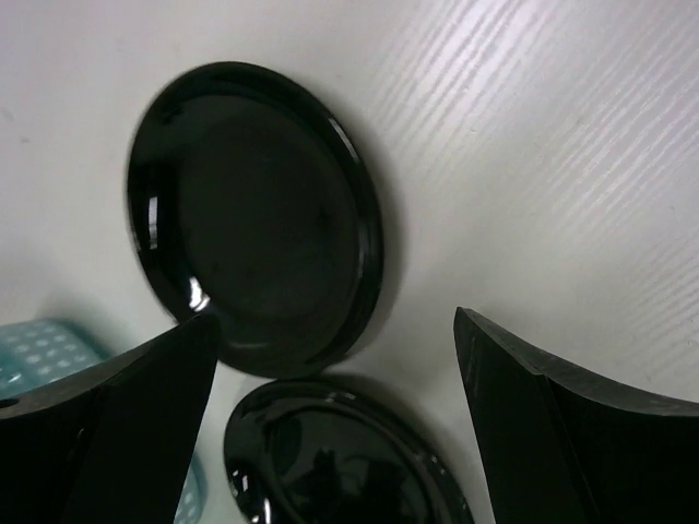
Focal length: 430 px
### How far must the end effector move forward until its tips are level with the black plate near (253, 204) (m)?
0.075 m or so.

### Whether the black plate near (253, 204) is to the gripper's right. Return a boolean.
False

